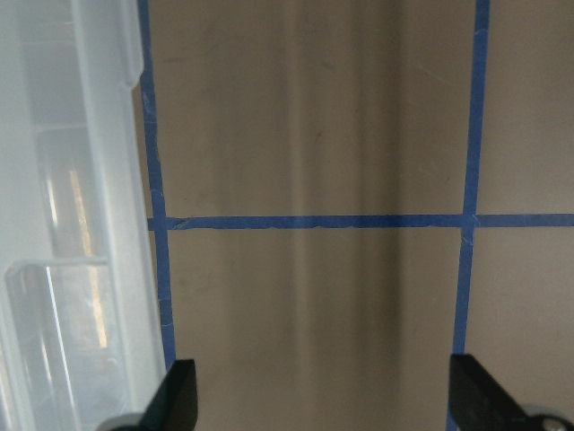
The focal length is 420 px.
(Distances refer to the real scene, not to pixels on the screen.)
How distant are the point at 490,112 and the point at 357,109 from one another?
9.7 cm

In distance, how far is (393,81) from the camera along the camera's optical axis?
0.300 m

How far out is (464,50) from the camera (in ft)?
0.966

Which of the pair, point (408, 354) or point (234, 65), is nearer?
point (234, 65)

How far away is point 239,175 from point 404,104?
5.19 inches

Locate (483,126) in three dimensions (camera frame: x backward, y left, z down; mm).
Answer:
(-305, -143, -65)

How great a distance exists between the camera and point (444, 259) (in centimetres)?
32.7

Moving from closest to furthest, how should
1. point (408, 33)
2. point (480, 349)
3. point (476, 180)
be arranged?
point (408, 33), point (476, 180), point (480, 349)

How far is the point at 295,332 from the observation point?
0.342 m

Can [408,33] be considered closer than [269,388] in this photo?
Yes

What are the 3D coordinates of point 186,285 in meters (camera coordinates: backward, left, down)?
(-0.334, 0.082, 0.056)

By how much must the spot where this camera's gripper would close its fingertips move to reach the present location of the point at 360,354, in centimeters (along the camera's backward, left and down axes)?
(-18.5, -4.7, 5.7)

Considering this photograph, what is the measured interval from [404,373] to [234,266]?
0.168 m

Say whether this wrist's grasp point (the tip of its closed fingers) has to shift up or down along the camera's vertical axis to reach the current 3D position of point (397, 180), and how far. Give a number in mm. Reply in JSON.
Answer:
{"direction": "up", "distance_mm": 84}

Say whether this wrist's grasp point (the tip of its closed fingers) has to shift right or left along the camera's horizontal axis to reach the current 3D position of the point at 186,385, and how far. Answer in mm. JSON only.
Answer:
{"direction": "left", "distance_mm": 44}

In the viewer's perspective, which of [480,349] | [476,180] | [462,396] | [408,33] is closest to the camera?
[462,396]

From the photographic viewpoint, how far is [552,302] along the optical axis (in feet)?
1.093

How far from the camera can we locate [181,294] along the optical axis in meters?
0.336

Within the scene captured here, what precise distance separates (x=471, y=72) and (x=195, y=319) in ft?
0.925

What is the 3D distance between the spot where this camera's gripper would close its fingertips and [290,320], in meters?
0.181

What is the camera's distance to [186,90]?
30.3cm

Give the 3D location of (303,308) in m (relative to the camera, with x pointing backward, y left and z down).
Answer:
(-0.337, -0.012, 0.075)

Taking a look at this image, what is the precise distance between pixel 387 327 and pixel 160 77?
10.22 inches

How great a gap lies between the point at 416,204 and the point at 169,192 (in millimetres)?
189

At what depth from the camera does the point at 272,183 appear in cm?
31.6

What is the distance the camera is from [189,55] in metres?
0.298
